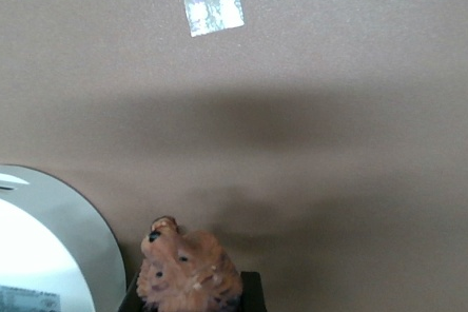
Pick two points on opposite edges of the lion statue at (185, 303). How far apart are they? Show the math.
Real size ≈ 3.2 cm
Opposite edges: (143, 303), (239, 303)
Size in the image = 239 - 143 = 96 px
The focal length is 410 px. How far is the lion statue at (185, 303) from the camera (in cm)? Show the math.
Depth = focal length * real size / size in the image = 410 * 3.2 / 96 = 13.7 cm
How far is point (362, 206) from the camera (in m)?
0.187
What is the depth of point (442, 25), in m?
0.168
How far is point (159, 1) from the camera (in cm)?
17.7
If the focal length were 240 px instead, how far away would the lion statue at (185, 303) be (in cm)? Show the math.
Depth = focal length * real size / size in the image = 240 * 3.2 / 96 = 8.0 cm
